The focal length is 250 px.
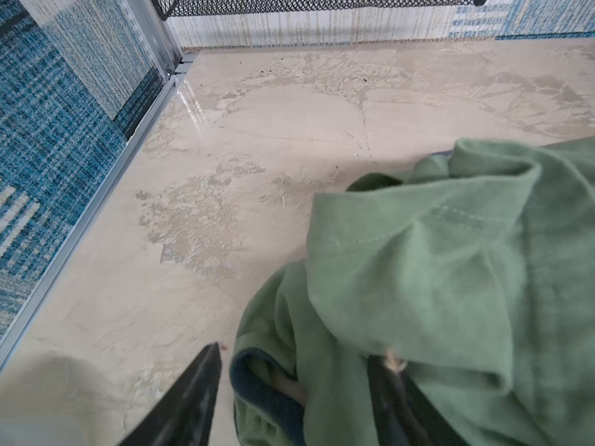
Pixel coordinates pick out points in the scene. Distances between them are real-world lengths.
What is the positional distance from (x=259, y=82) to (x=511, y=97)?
0.297 m

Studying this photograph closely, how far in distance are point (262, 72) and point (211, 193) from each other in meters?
0.200

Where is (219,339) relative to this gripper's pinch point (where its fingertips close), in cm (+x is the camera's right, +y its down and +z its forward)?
(-5.4, 3.0, 8.6)

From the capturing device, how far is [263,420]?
13.6cm

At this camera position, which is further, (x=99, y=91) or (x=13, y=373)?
(x=99, y=91)

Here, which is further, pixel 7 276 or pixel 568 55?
pixel 568 55

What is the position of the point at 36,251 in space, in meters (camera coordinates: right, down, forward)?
(-0.287, 0.029, 0.270)

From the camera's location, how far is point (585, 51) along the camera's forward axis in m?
0.299

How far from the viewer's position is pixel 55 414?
0.167 metres

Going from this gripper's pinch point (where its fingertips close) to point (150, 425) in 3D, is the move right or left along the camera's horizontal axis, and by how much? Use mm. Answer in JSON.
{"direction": "left", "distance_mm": 33}

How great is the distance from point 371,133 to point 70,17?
0.369 metres

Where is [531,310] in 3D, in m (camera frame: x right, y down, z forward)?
(0.083, 0.029, 0.091)

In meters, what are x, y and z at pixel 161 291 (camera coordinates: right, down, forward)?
(-0.110, 0.052, 0.203)

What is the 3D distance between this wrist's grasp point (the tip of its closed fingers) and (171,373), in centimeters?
12.6

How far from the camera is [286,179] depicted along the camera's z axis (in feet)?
0.811

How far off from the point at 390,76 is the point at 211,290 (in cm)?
31.2

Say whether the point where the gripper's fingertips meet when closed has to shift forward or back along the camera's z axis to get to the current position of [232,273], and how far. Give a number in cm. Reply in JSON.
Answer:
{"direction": "forward", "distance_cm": 10.9}

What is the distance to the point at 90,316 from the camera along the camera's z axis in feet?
0.652

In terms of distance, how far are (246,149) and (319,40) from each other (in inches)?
9.22

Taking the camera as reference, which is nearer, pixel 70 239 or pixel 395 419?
pixel 395 419

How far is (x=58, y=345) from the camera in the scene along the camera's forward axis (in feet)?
0.623

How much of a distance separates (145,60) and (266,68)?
213 millimetres

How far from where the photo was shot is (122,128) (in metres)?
0.363

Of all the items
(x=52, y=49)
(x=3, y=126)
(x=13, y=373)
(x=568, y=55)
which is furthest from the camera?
(x=568, y=55)

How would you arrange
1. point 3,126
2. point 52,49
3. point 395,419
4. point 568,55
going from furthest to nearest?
point 568,55, point 52,49, point 3,126, point 395,419

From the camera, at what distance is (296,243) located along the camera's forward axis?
0.698ft

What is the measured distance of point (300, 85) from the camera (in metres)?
0.322
